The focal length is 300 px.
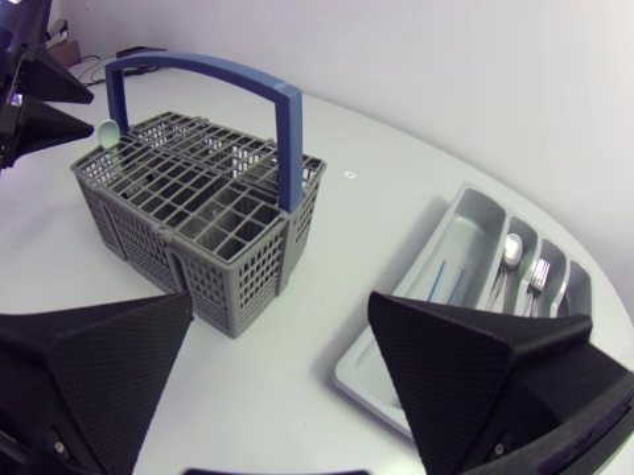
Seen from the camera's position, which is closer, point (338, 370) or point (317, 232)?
point (338, 370)

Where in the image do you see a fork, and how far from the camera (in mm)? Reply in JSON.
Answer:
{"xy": [539, 275], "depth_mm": 362}

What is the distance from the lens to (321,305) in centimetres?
30.6

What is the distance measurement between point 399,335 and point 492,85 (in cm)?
62.3

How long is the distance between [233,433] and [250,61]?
0.898 metres

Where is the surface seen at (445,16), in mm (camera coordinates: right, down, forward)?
(278, -437, 445)

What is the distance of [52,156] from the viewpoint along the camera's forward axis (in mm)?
407

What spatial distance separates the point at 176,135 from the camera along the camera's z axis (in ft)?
0.903

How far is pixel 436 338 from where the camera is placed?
6.7 centimetres

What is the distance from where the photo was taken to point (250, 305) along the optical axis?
0.245 metres

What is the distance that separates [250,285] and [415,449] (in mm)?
210

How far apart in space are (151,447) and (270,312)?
176mm

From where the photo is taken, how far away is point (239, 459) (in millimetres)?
187

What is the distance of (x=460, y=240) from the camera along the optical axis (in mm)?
410

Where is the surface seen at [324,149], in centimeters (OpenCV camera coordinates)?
(1.5, -15.8, 52.7)

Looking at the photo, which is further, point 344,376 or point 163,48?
point 163,48

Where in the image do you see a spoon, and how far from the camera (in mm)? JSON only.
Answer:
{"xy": [513, 247], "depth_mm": 383}

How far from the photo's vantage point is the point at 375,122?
0.659 meters

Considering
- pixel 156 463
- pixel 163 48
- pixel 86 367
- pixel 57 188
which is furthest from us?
pixel 163 48
